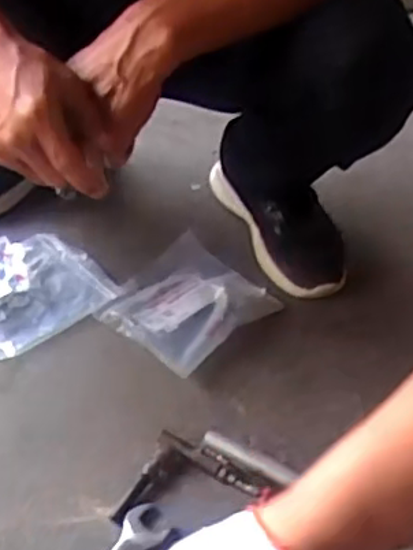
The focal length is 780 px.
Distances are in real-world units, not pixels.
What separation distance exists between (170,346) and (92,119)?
0.955 ft

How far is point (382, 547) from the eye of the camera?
39.1cm

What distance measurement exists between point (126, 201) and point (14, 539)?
0.48 metres

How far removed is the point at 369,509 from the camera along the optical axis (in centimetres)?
38.7

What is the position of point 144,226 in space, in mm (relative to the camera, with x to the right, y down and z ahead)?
(-80, -62, 1001)

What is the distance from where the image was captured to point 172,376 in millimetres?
793

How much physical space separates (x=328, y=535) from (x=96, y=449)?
0.39 meters

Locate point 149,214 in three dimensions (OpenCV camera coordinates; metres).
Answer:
(-0.074, -0.079, 1.019)

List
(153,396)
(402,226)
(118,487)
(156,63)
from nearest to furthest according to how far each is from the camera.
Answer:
(156,63) → (118,487) → (153,396) → (402,226)

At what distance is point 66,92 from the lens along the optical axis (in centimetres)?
60.0

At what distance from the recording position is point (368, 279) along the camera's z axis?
3.094 ft

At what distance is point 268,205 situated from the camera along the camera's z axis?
36.91 inches

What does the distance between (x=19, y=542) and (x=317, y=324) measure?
412mm

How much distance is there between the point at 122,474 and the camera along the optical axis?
71.8 centimetres

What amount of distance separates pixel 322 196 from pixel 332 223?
4.5 centimetres

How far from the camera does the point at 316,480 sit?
15.69 inches

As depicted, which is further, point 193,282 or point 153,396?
point 193,282

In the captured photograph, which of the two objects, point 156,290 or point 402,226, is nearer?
point 156,290

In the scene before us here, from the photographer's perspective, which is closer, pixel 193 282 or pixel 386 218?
pixel 193 282

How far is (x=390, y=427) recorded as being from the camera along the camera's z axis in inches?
15.71

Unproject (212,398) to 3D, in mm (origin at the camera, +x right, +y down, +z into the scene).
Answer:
(6, 125, 783)

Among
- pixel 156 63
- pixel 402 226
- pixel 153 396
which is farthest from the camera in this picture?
pixel 402 226

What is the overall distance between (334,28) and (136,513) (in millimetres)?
452
